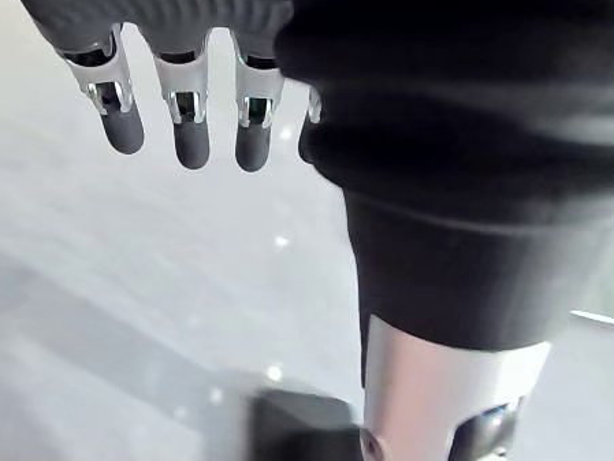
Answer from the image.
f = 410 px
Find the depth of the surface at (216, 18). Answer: 3.1 inches
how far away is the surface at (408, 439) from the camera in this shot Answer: 3.4 inches
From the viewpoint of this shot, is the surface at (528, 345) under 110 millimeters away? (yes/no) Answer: yes
